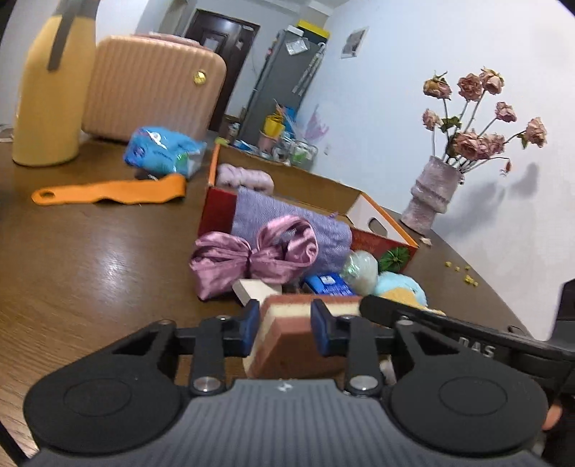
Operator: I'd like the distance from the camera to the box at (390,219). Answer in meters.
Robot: Its depth is about 0.463 meters.
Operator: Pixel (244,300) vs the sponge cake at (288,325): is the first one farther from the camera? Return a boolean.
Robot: True
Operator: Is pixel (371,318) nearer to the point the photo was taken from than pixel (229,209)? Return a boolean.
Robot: True
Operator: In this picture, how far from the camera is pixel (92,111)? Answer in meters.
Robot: I'd estimate 0.398 meters.
